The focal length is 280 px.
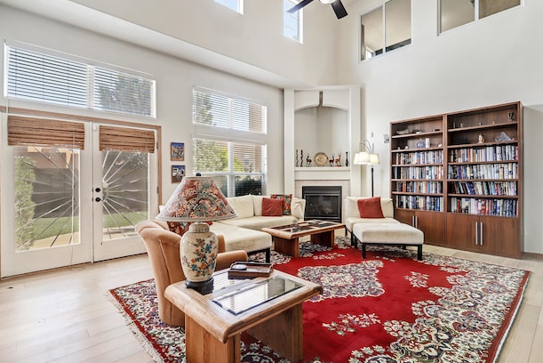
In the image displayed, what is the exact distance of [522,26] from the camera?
4.42 metres

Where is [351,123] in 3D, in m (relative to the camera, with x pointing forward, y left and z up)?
(6.56, -1.88, 1.37)

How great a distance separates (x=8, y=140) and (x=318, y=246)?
4593 millimetres

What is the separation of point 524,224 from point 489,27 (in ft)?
10.9

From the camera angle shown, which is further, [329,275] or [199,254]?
[329,275]

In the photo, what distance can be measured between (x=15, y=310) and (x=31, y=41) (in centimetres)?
324

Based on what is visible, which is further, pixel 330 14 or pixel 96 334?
pixel 330 14

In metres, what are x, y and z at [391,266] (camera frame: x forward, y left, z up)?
(3.77, -1.61, -1.14)

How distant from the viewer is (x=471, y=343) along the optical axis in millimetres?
2036

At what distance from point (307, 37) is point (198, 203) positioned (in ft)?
19.7

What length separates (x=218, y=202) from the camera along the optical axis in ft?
5.77

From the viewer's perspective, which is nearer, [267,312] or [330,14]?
[267,312]

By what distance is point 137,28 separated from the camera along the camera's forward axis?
13.0 feet

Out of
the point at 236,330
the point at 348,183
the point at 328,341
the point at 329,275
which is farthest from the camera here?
the point at 348,183

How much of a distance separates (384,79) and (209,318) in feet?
20.4

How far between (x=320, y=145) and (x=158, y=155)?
13.9 feet

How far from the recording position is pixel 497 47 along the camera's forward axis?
4653 millimetres

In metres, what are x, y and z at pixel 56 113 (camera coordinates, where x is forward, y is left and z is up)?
(3.75, 2.90, 0.92)

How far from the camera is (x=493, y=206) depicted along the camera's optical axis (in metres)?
4.49

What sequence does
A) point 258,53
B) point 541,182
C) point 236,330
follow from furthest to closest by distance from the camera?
point 258,53 > point 541,182 > point 236,330

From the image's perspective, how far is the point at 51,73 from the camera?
3.74 m

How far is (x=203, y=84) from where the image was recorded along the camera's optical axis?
5.36 metres

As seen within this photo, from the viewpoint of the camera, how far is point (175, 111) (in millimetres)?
4956
